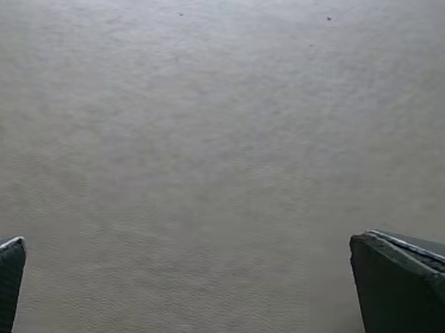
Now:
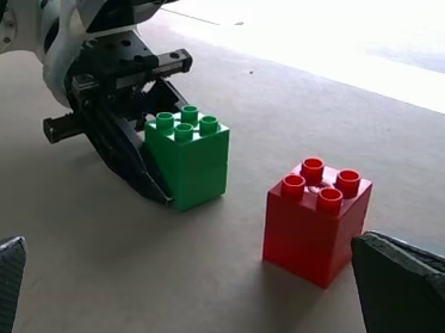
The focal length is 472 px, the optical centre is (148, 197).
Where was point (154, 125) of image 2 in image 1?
moved
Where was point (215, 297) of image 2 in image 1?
[0, 145]
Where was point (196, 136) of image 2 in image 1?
moved
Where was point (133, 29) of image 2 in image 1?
out of view
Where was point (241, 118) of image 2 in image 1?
out of view
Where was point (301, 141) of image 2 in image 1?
out of view
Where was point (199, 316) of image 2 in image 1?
out of view
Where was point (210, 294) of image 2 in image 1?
out of view
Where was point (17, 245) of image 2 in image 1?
on the gripper
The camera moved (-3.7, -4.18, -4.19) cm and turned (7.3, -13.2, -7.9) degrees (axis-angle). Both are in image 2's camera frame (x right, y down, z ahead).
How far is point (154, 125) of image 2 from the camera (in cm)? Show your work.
Match in image 1: it moved, so can't triangulate
Depth by eye ≈ 23.7 cm
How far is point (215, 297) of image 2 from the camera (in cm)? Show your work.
Match in image 1: (0, 145)
Lens distortion: small
Corrected for the turn = (0, 145) rotated by (-7.3, 13.2, 7.9) degrees = (118, 195)
Shift in y = 195 - 297 = -102 px
Pixels from centre = 195 - 197 = -2 px
Depth = (focal length * move down - pixels from centre * move ahead) / shift = (472 * (-4.18) - (-2) * (-4.19)) / (-102) = (-1972.96 - 8.38) / (-102) = -1981.34 / (-102) = 19.4 cm
